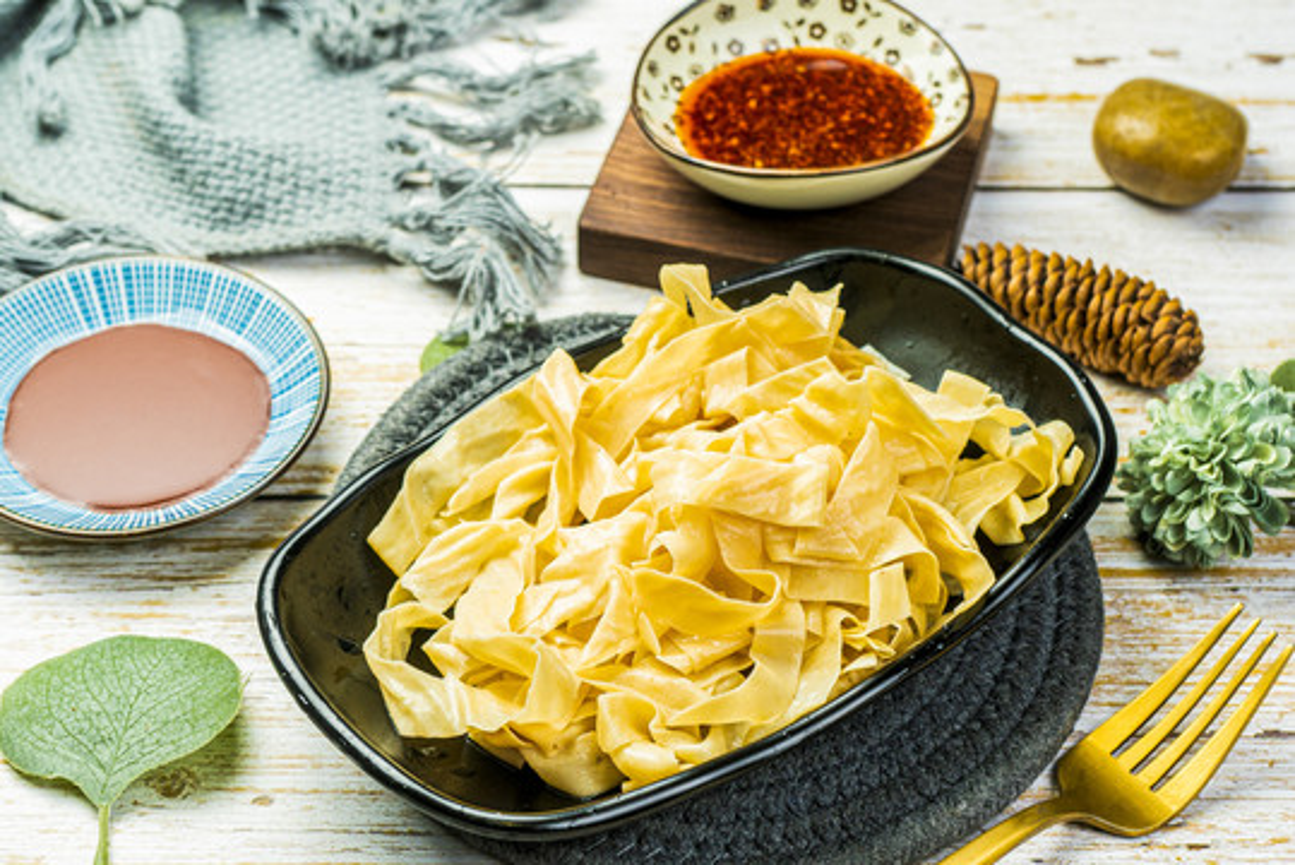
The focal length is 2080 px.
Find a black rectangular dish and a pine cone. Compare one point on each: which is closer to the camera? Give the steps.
Black rectangular dish: pixel (510, 798), depth ~ 45.0 cm
Pine cone: pixel (1091, 313), depth ~ 55.5 cm
Depths: 45.0 < 55.5
Closer: black rectangular dish
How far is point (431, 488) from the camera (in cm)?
48.1
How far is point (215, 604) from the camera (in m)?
0.52
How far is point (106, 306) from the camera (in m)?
0.56
